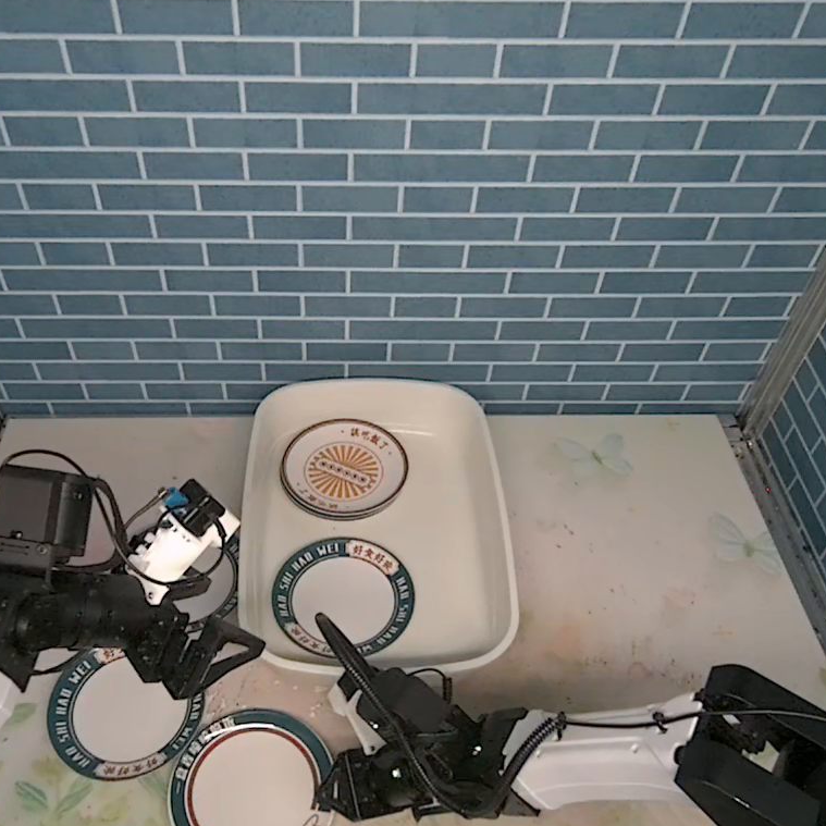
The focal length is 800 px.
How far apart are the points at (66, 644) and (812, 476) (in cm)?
103.7
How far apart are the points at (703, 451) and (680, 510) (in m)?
0.148
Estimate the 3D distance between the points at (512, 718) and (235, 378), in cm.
72.2
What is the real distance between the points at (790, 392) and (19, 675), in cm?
115.2
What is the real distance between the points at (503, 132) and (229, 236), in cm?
35.8
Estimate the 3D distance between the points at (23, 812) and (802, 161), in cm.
116.3
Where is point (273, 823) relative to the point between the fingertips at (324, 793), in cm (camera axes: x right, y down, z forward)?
-5.4, 2.4, -1.9
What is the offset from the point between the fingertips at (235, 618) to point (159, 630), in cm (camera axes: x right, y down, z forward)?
-4.4, -0.6, -9.5
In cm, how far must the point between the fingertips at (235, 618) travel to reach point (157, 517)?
14.3
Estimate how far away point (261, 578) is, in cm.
101.9
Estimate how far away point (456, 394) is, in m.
1.153
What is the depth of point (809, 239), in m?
1.044
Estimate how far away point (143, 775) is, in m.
0.876
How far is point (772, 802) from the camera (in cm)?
46.8
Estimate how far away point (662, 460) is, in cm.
121.2
